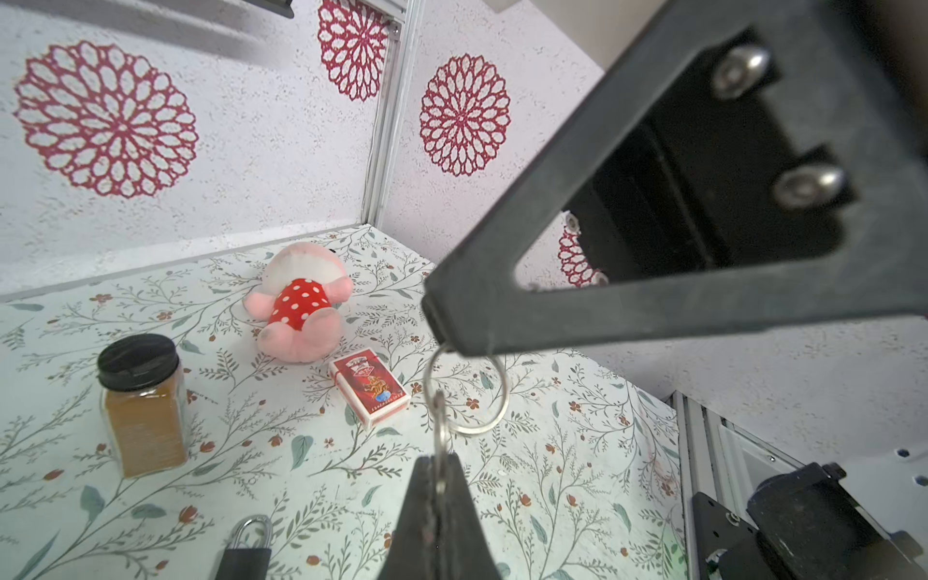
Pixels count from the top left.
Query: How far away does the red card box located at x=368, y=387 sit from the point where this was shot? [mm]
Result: It's roughly 373 millimetres from the lens.
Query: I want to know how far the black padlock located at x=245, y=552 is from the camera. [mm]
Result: Estimated at 234 millimetres.
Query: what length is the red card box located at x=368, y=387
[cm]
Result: It's 8.9 centimetres long.
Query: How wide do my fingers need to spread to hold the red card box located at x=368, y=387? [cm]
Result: Maybe 5.9 centimetres.
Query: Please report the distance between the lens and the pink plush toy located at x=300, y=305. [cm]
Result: The pink plush toy located at x=300, y=305 sits about 38.9 centimetres away.
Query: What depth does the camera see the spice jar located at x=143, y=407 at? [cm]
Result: Its depth is about 23.1 centimetres.
